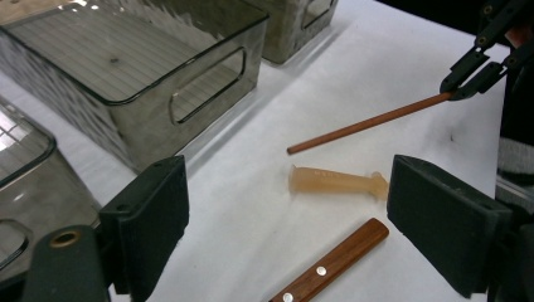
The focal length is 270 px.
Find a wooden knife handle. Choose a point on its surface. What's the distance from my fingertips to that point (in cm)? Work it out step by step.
Where the fingertips would meet: at (290, 169), depth ≈ 11.4 cm
Wooden knife handle: at (334, 264), depth ≈ 17.4 cm
Forward = object depth - fingertip depth = 17.4 - 11.4 = 6.0 cm
Right of the fingertips ≈ 3.4 cm
Down from the fingertips ≈ 6.5 cm
Straight-line distance = √(forward² + right² + down²) = √(6.0² + 3.4² + 6.5²) = 9.5 cm
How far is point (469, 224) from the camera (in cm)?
6.6
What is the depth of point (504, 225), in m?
0.061
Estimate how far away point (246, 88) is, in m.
0.264
